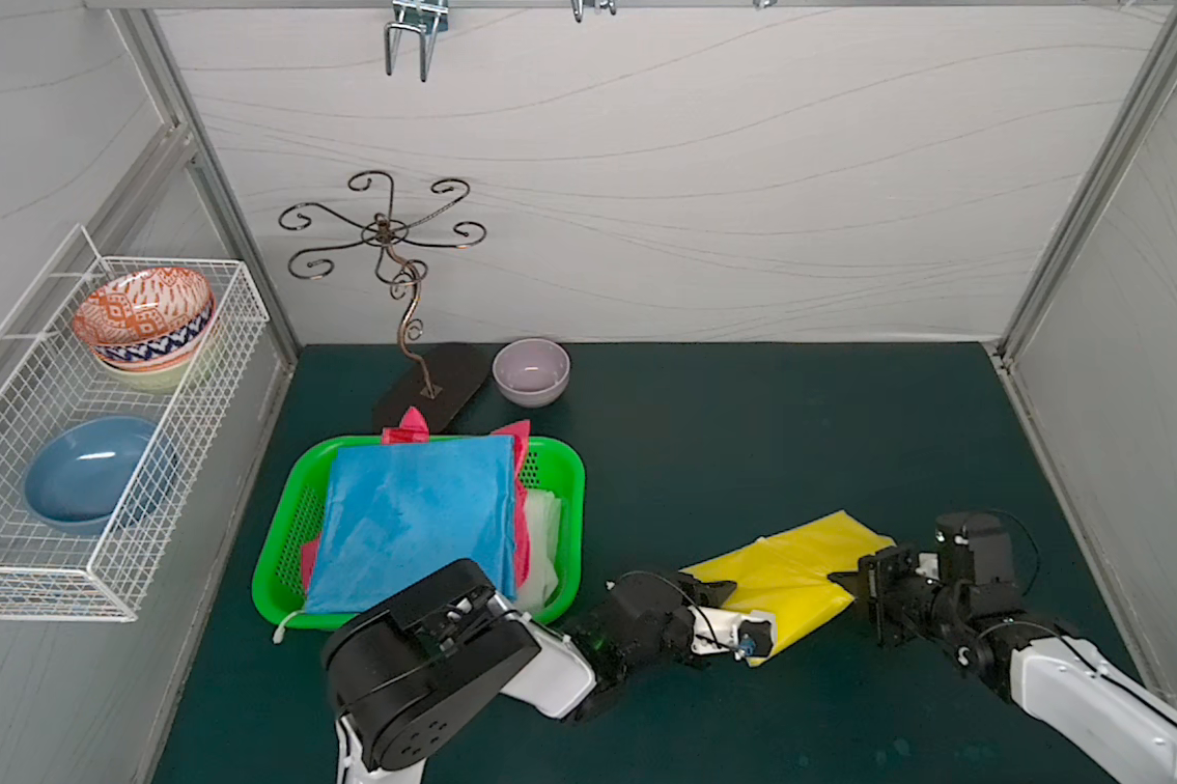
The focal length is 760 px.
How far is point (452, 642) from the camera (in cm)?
56.3
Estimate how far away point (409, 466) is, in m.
0.965
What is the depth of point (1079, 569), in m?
0.997
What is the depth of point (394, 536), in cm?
91.8
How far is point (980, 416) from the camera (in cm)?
117.4
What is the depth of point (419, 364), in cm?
110.7
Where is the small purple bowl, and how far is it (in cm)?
(532, 374), 116.1 cm
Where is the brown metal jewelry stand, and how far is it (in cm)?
(403, 274), 98.5 cm
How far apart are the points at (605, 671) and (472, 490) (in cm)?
31.0
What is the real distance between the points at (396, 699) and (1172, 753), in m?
0.490
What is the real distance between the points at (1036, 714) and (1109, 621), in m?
0.437
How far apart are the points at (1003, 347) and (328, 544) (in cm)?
107.9
